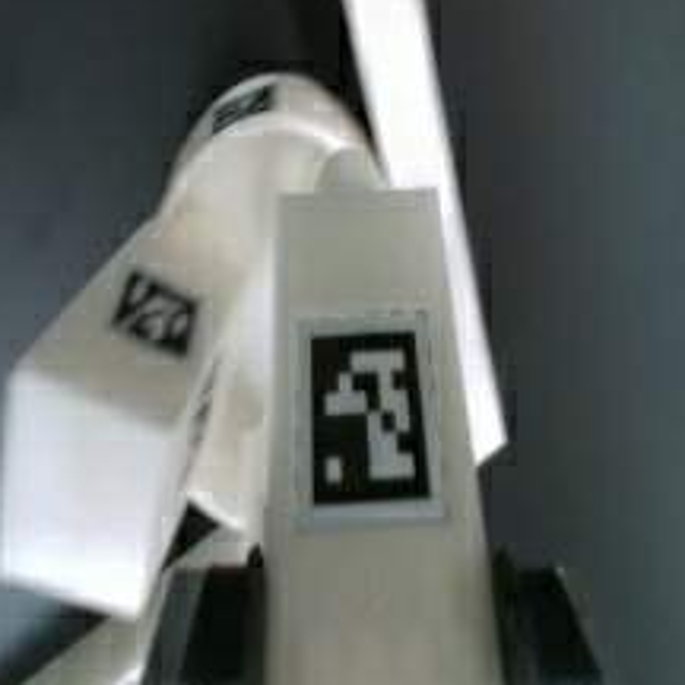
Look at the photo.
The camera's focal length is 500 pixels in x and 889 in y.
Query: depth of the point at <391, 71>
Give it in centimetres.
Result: Around 16.0 centimetres.
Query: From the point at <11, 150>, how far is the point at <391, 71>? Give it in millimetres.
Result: Around 141 millimetres.
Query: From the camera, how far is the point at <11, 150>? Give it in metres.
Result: Around 0.186 metres.
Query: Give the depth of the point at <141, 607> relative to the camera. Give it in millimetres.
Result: Around 132 millimetres.
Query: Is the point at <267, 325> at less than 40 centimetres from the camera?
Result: Yes.
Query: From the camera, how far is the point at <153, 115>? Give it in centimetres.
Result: Around 18.7 centimetres.
